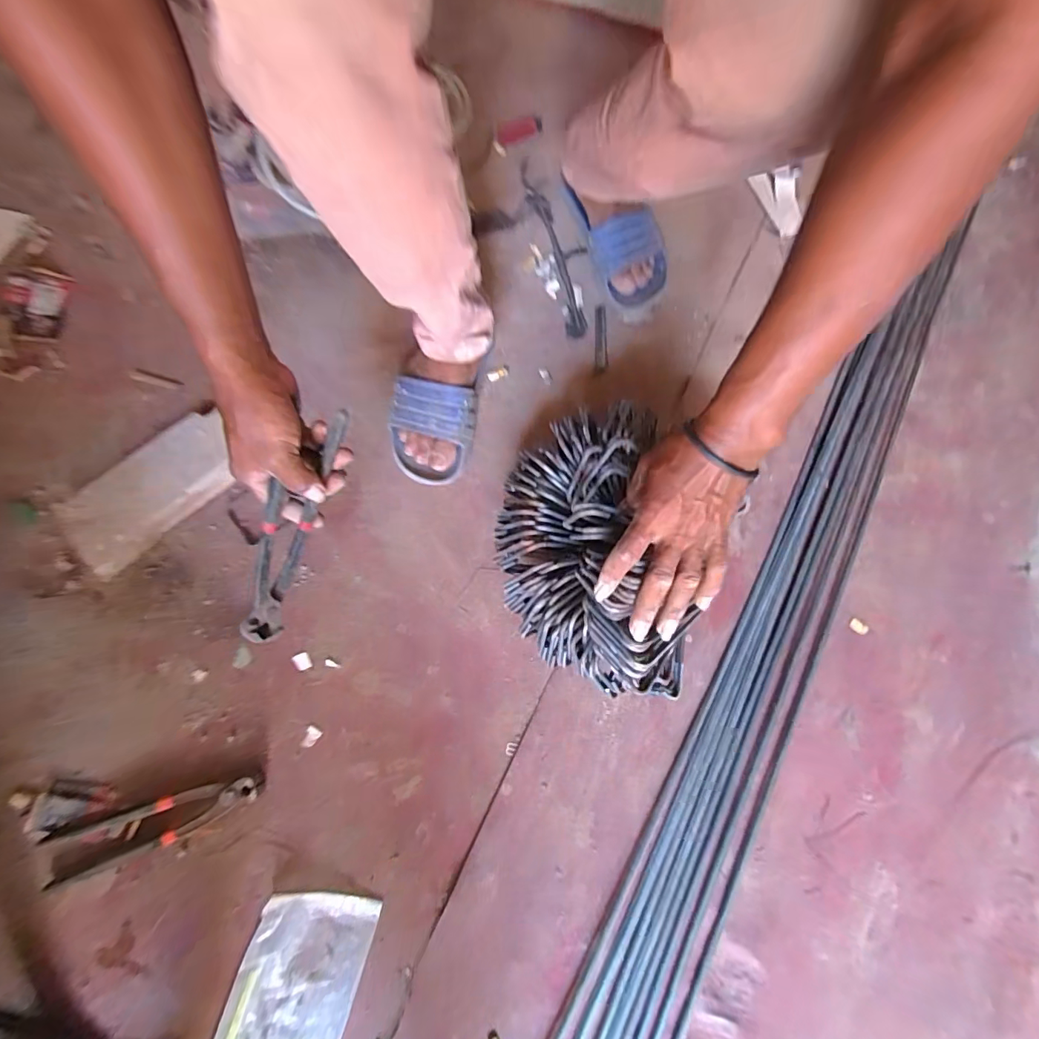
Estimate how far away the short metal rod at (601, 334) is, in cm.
66.9
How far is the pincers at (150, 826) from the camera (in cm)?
48.6
